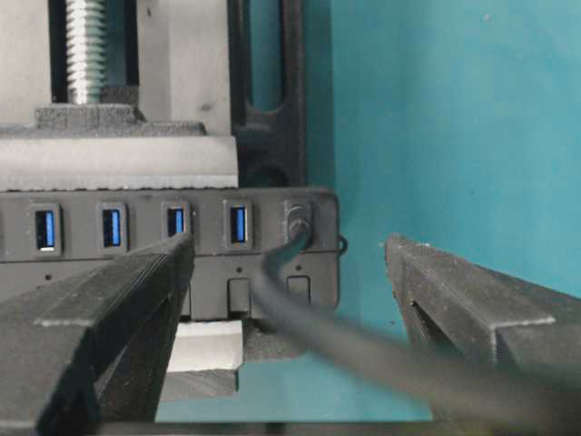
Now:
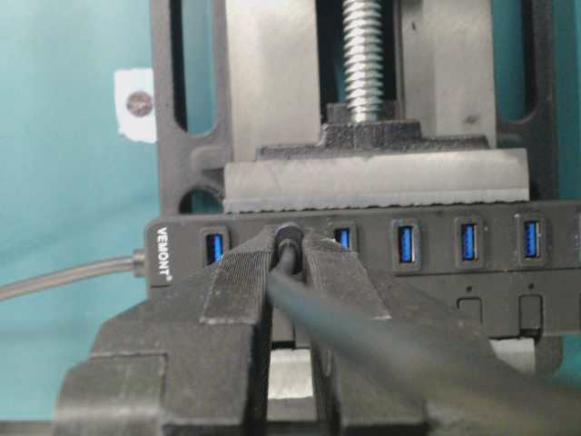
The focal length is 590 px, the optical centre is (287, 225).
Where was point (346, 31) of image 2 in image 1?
[68, 12]
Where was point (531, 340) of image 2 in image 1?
[239, 322]
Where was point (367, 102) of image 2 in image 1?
[88, 84]
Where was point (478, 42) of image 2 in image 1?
[214, 31]
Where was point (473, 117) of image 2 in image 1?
[208, 105]
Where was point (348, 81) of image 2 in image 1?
[69, 62]
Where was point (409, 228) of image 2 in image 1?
[117, 212]
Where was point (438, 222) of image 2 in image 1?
[145, 206]
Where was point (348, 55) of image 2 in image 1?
[69, 36]
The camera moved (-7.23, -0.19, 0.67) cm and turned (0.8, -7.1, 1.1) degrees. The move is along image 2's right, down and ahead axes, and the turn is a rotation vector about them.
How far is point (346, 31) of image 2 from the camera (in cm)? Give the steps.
In image 1: (68, 12)
Lens distortion: small
Without the rotation = (68, 12) rotated by (-0.8, 7.1, -1.1) degrees = (145, 32)
Parallax in x = 145 - 346 = -201 px
Pixels from centre = 145 - 287 = -142 px
Depth = (focal length * move right - pixels from centre * move ahead) / parallax = (590 * (-7.23) - (-142) * 0.67) / (-201) = (-4265.7 - (-95.14)) / (-201) = -4170.56 / (-201) = 20.7 cm
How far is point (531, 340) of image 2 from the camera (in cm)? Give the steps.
In image 1: (239, 322)
Lens distortion: small
Without the rotation = (239, 322) rotated by (-0.8, 7.1, -1.1) degrees = (314, 330)
Parallax in x = 314 - 531 = -217 px
Pixels from centre = 314 - 287 = 27 px
Depth = (focal length * move right - pixels from centre * move ahead) / parallax = (590 * (-7.23) - 27 * 0.67) / (-217) = (-4265.7 - 18.09) / (-217) = -4283.79 / (-217) = 19.7 cm
